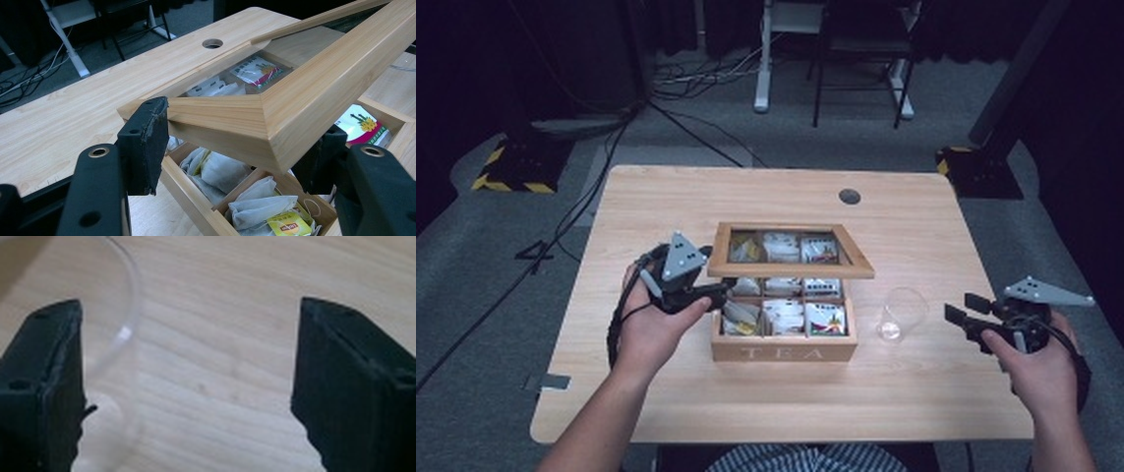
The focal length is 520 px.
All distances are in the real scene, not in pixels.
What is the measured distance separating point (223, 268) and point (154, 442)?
107mm

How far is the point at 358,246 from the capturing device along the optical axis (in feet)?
0.962

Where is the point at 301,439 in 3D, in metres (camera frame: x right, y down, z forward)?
(0.039, 0.037, 0.233)

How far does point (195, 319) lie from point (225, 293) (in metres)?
0.024

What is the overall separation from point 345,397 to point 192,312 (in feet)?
0.617

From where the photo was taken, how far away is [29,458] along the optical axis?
0.233 ft

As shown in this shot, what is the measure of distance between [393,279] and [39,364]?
0.242 metres

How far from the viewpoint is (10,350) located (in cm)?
8.1

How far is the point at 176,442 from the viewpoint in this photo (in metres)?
0.232

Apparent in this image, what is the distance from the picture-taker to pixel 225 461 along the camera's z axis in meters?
0.228

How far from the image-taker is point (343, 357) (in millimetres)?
86

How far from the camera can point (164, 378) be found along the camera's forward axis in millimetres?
249

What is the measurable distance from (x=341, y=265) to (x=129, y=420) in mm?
143

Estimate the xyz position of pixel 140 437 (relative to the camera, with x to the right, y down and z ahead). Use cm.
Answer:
(-3.1, 3.7, 23.3)

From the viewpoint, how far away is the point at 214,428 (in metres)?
0.236

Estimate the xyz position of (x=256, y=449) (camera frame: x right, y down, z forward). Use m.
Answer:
(0.020, 0.041, 0.231)

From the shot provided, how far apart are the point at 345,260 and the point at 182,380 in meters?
0.115

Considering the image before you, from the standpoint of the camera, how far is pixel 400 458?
0.079 meters
